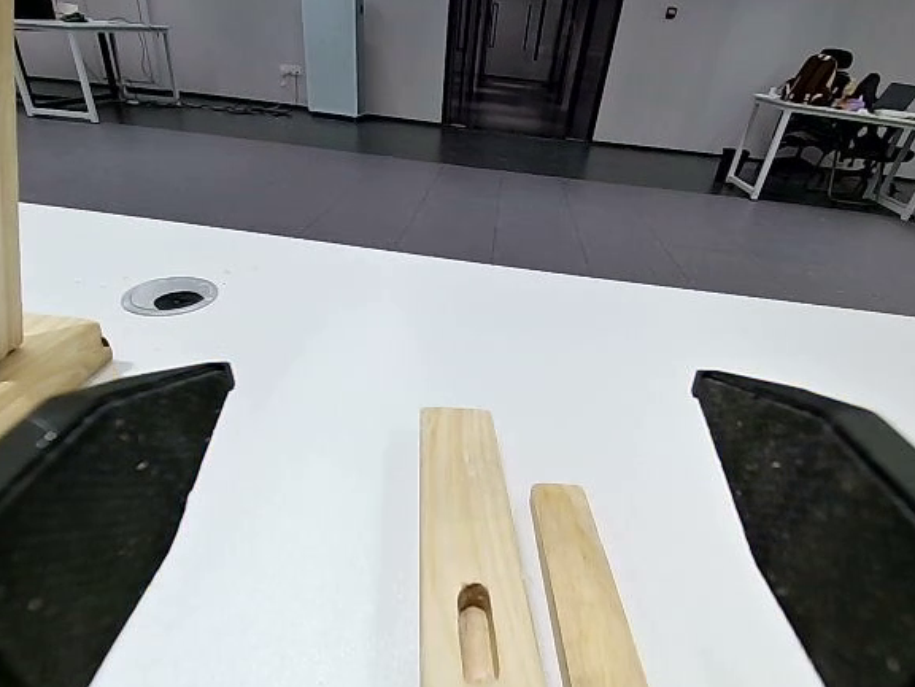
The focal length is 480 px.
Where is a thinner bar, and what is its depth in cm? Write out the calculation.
Position in the image: (583, 586)
Endpoints: (546, 599), (615, 585)
Apparent span = √((615 − 546)² + (599 − 585)²) = 70 px
Actual span ≈ 2.5 cm
Depth = focal length × actual span / apparent span = 480 × 2.5 / 70 = 17.1 cm
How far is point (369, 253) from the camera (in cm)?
44.3
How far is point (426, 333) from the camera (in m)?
0.34
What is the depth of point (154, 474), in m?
0.07
